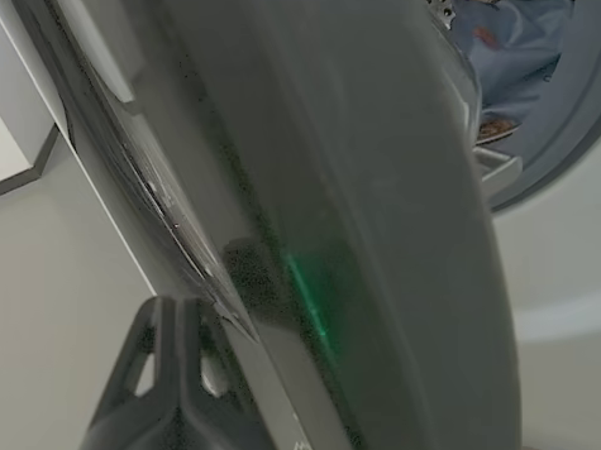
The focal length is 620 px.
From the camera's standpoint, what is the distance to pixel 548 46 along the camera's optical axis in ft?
1.414

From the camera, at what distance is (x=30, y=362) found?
34.91 inches

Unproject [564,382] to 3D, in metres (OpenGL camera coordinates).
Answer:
(0.144, -0.088, -0.388)

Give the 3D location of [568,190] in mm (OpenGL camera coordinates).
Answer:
(126, 17, -334)

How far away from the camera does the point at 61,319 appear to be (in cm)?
95.5

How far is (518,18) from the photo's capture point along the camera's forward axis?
0.431 metres

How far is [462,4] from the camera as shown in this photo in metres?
0.451

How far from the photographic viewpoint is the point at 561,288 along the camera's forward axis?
0.365 metres

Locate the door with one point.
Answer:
(334,137)

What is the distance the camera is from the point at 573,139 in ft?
1.027

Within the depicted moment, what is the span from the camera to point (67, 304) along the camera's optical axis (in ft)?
3.233
